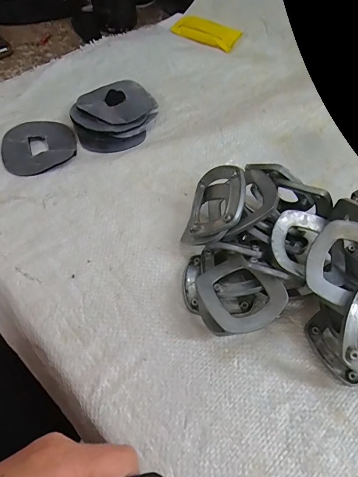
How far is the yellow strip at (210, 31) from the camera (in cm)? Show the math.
Edges: (176, 21), (236, 42)
Real size ≈ 9.4 cm
Size in the image = √((236 − 176)² + (42 − 21)²) = 64 px
Focal length ≈ 330 px
Depth = focal length × real size / size in the image = 330 × 9.4 / 64 = 48.5 cm
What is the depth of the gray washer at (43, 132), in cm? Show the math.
Edges: (0, 149), (76, 148)
Real size ≈ 8.2 cm
Size in the image = √((76 − 0)² + (149 − 148)²) = 76 px
Depth = focal length × real size / size in the image = 330 × 8.2 / 76 = 35.6 cm
